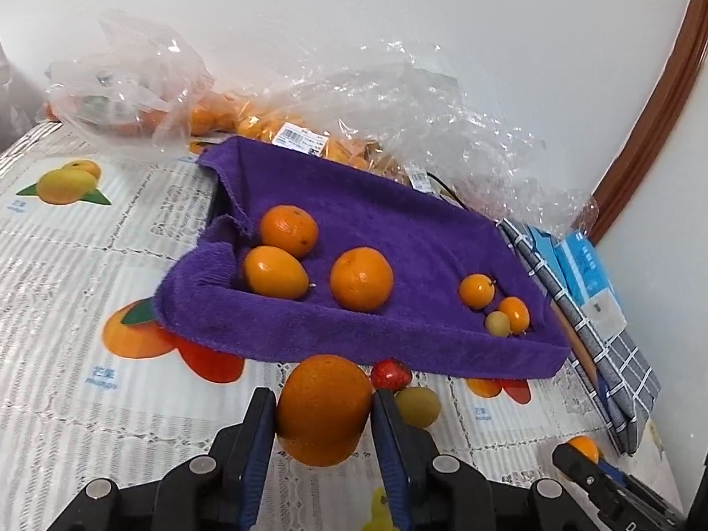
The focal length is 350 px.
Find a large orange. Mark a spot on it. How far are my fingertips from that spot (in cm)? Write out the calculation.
Where the fingertips would meet: at (322, 400), depth ≈ 13.1 cm
Large orange: at (285, 227), depth ≈ 23.6 cm
Forward = object depth − fingertip depth = 23.6 − 13.1 = 10.5 cm
Right of the fingertips ≈ -2.5 cm
Down from the fingertips ≈ -9.0 cm
Total distance = √(forward² + right² + down²) = √(10.5² + (-2.5)² + (-9.0)²) = 14.1 cm
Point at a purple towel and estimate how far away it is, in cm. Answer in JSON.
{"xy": [431, 243], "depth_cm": 35.9}
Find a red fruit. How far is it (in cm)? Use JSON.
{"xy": [390, 375], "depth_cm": 20.0}
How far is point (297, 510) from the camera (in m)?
0.145
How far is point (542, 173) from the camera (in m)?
0.539
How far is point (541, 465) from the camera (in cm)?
21.6
